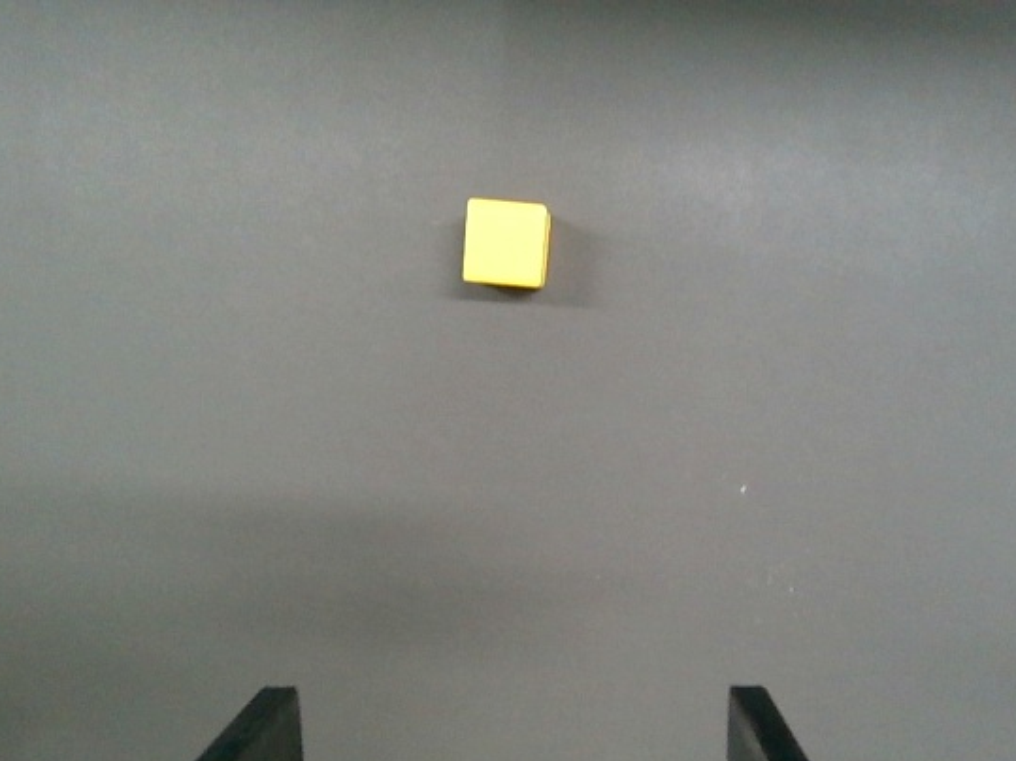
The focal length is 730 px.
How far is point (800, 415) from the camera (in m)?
0.517
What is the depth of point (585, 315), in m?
0.510
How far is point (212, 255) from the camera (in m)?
0.514
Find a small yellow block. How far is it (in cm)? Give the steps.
Position in the image: (508, 236)
Endpoints: (503, 286), (510, 201)
Apparent span = √((510 - 503)² + (286 - 201)²) = 85 px
Real span ≈ 5.1 cm
Depth = focal length × real span / apparent span = 730 × 5.1 / 85 = 43.8 cm
